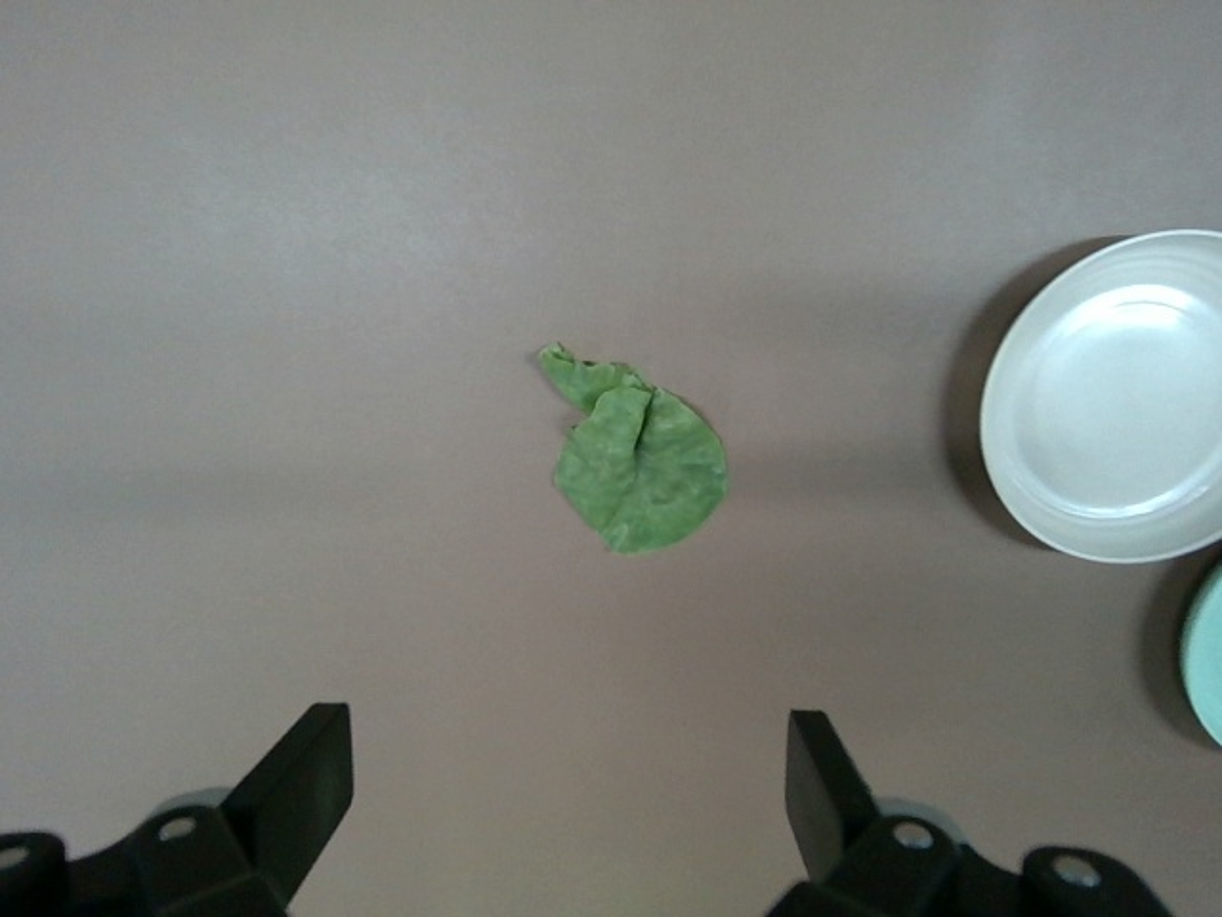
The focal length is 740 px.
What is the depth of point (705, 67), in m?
0.411
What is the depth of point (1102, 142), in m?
0.418
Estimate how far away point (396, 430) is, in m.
0.467
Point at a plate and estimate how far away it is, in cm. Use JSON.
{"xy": [1100, 409], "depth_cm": 44.8}
